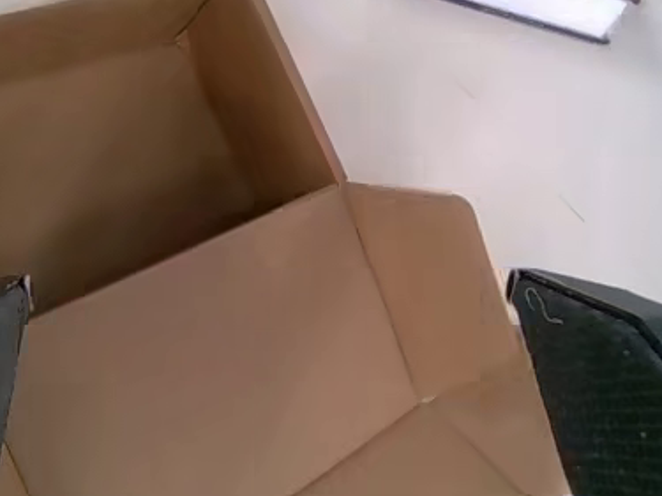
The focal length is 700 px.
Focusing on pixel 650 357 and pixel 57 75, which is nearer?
pixel 650 357

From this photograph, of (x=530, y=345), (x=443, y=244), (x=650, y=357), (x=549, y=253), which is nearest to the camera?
(x=650, y=357)

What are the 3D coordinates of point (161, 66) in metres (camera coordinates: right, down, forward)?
(-0.075, -0.080, 0.299)

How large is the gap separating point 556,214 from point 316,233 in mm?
167

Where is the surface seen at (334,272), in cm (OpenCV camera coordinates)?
(0.1, 0.9, 26.2)

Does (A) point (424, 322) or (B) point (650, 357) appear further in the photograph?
(A) point (424, 322)

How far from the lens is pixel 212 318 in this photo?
0.227 m

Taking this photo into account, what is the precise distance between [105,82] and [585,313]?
244 mm

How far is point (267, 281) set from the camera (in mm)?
243

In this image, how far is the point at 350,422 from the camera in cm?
26.3

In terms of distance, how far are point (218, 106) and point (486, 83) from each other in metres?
0.187

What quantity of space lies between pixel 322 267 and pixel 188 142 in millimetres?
90

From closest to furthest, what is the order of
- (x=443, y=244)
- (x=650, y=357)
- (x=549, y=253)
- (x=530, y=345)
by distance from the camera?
1. (x=650, y=357)
2. (x=530, y=345)
3. (x=443, y=244)
4. (x=549, y=253)

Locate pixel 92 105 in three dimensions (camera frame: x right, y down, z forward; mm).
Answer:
(-99, -60, 279)

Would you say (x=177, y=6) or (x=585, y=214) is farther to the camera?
(x=585, y=214)

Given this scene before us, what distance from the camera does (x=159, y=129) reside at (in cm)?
29.4

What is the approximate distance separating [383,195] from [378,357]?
0.210ft

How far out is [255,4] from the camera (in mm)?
264

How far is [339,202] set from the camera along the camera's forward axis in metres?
0.264

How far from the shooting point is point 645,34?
522 mm

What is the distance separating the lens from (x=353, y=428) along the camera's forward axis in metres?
0.264

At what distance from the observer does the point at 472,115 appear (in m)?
0.399

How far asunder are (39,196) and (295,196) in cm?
10.3
